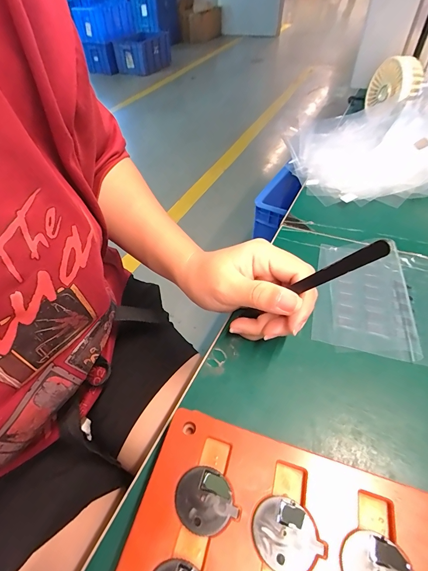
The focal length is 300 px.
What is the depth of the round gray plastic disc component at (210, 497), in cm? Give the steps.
Edges: (205, 466), (205, 536)
Physical span ≈ 3.6 cm
Span in the image = 536 − 466 = 70 px
Depth = focal length × physical span ÷ span in the image = 300 × 3.6 ÷ 70 = 15.4 cm
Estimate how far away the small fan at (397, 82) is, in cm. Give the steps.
Edges: (369, 82), (423, 82)
Physical span ≈ 8.0 cm
Span in the image = 423 − 369 = 54 px
Depth = focal length × physical span ÷ span in the image = 300 × 8.0 ÷ 54 = 44.4 cm
